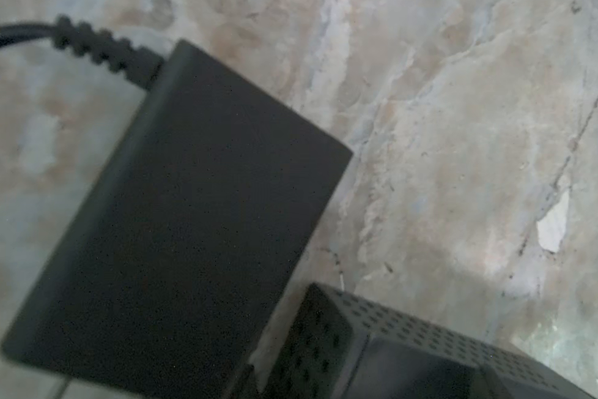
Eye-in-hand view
| Cam-frame gripper up/down to face the small black adapter cube | up |
| the small black adapter cube horizontal side vs hand | left |
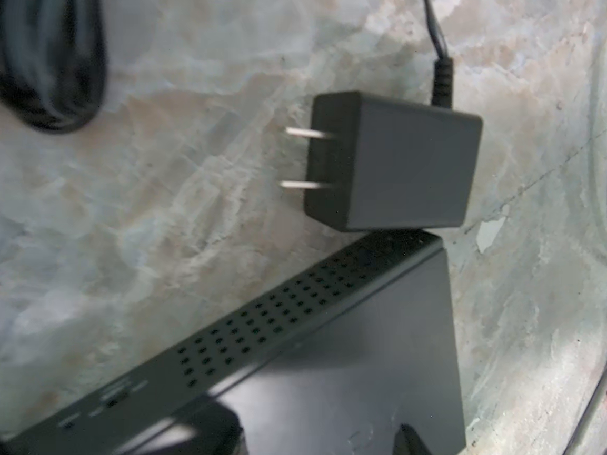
| Cam-frame gripper up/down to face the small black adapter cube | up |
| the small black adapter cube horizontal side vs hand | right |
